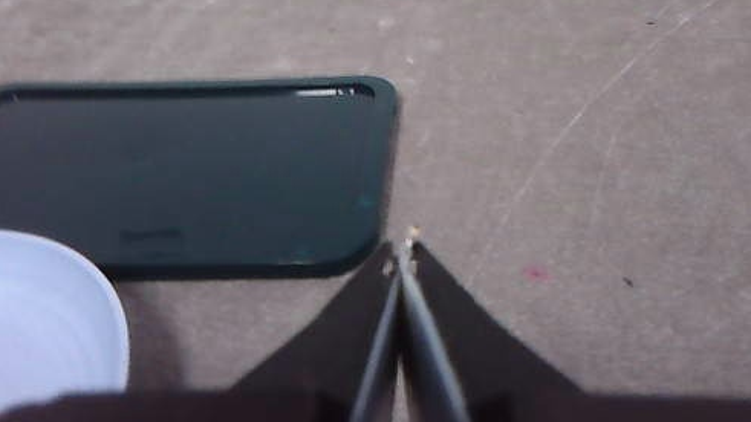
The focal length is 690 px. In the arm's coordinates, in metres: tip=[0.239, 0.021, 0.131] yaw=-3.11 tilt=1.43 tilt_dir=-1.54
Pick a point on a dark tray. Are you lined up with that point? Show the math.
Dark tray: at (159, 173)
Spot straight below the gripper: below the image
Error right in the image ≈ -0.128 m
Error up in the image ≈ 0.207 m
Image right, in the arm's axes = (cos(yaw), sin(yaw)) = (cos(-3.11), sin(-3.11)) = (-1.000, -0.032)
Image up, in the arm's axes = (-sin(yaw), cos(yaw)) = (0.032, -1.000)
Move = error right × image right + error up × image up = -0.128 × (-1.000, -0.032) + 0.207 × (0.032, -1.000) = (0.135, -0.203) m
Goal = tip + move = (0.239, 0.021) + (0.135, -0.203) = (0.374, -0.182) m
Distance to move = √(0.135² + (-0.203)²) = 0.244 m
Lined up (within 0.02 m)? 0.244 ≥ 0.02, so no
